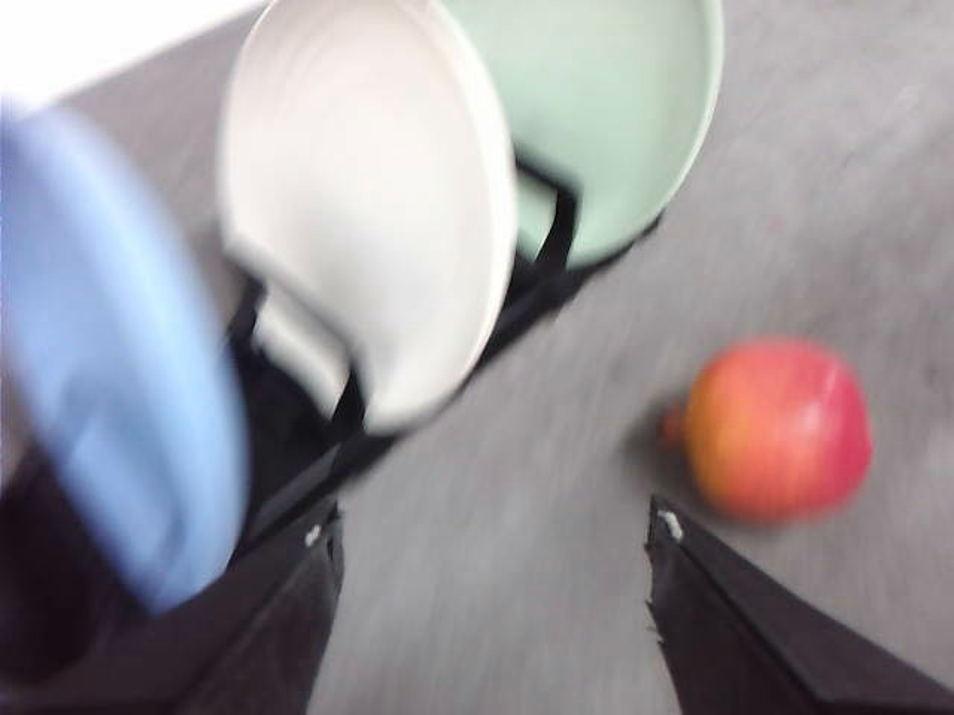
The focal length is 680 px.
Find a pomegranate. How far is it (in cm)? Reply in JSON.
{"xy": [772, 432], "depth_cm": 28.7}
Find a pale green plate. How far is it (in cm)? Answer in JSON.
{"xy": [607, 82], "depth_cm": 39.1}
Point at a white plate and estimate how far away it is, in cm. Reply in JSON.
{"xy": [368, 182], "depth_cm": 34.0}
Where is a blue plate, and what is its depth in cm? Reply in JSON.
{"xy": [121, 365], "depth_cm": 31.5}
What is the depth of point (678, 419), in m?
0.328
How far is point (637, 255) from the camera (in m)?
0.445
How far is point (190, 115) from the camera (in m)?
0.562
